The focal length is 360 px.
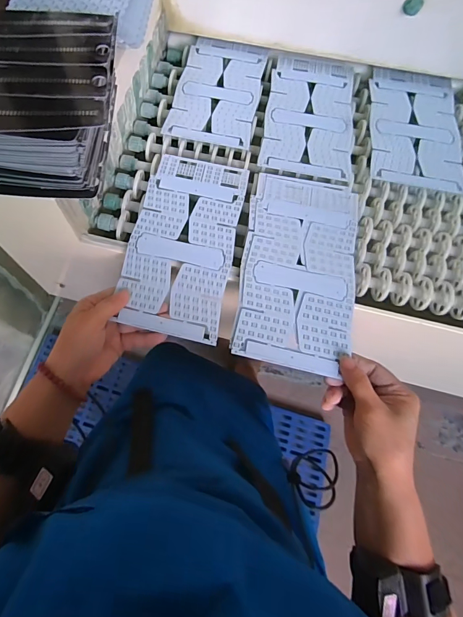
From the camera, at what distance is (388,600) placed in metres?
0.37

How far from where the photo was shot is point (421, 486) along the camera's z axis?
1368 mm

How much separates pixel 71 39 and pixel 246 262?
30.3 centimetres

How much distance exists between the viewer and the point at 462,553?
51.62 inches

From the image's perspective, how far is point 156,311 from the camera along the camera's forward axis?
41.3 cm

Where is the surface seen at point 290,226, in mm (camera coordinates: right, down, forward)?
(72, -108, 466)

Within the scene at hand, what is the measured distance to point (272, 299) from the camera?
0.43 m

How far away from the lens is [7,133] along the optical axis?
0.27m

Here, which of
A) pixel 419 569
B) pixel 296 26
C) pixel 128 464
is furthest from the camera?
pixel 296 26

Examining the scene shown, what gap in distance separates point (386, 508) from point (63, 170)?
1.474 feet

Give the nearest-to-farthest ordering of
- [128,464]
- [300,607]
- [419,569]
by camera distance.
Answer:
[300,607]
[419,569]
[128,464]

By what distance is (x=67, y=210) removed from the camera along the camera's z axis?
0.37m

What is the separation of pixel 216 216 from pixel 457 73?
482mm

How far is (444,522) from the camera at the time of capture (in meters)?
1.34

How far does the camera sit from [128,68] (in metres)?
0.43

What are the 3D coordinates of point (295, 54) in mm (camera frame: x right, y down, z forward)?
(107, -428, 568)

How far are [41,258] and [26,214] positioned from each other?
0.322 ft

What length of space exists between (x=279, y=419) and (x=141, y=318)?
1044mm

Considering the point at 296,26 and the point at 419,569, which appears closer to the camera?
the point at 419,569

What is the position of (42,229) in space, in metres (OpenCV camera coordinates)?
(-0.335, -0.140, 0.582)

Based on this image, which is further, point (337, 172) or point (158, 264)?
point (337, 172)

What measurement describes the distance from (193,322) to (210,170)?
21.2 centimetres

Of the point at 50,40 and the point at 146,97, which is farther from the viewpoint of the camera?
the point at 146,97
